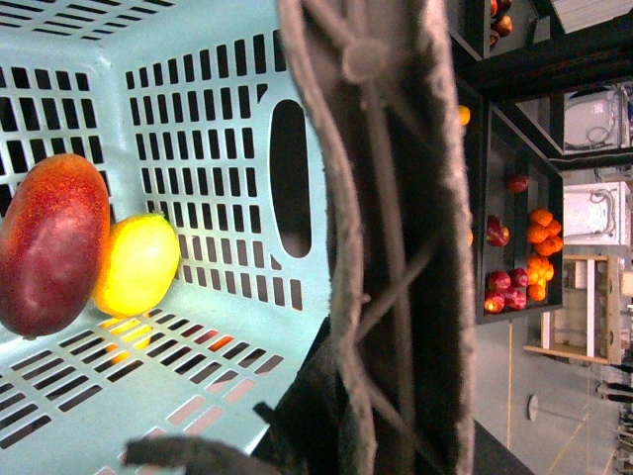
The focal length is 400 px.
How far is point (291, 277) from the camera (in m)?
0.273
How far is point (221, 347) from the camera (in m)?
0.273
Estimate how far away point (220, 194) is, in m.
0.285
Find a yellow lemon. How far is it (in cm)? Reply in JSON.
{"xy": [139, 261], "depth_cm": 28.8}
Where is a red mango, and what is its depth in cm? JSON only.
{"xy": [49, 242], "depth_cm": 21.8}
